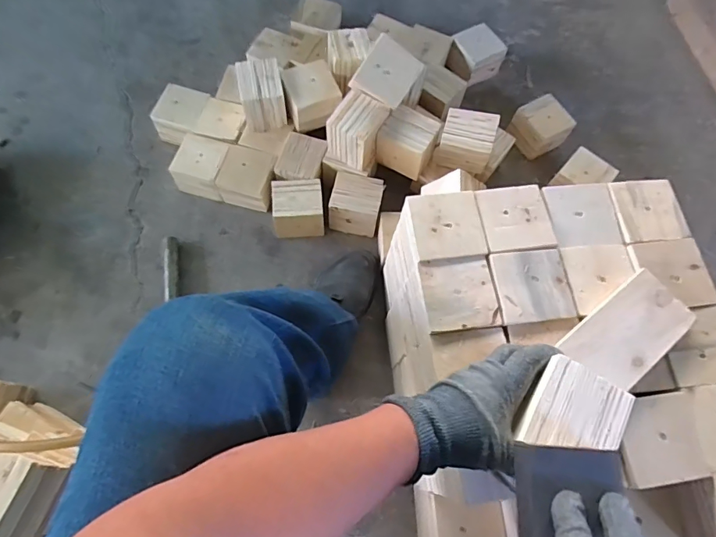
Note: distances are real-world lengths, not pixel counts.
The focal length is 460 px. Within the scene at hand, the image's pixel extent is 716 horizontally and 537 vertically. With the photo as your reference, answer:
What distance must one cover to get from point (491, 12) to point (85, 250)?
1.134 meters

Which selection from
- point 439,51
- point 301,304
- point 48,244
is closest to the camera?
point 301,304

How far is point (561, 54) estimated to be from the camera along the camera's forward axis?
3.719ft

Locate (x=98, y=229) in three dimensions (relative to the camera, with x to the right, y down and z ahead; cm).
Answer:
(-52.4, -7.8, 92.1)

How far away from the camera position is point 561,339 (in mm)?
546

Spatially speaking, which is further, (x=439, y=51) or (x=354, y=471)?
(x=439, y=51)

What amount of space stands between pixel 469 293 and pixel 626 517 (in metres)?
0.279

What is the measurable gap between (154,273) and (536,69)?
100.4 cm

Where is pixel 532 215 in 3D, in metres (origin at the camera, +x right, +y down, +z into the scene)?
(0.229, -0.069, 0.600)

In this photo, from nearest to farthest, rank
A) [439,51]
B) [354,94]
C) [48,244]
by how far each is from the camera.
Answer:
1. [354,94]
2. [48,244]
3. [439,51]

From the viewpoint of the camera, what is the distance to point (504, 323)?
1.800 feet

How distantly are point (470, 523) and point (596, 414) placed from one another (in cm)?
30.8

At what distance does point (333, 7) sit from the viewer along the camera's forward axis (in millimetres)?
1058

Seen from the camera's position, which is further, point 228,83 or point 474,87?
point 474,87

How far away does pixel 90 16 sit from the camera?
1.247m

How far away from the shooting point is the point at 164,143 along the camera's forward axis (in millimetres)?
1010

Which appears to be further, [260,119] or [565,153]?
[565,153]

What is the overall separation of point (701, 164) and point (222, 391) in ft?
3.874

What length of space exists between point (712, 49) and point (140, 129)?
137.9 cm

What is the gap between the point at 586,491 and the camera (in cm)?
35.4

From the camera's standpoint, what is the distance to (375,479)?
342 millimetres

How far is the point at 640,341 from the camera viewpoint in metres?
0.532

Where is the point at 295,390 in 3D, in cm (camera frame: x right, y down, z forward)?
(-5.8, 11.3, 42.0)
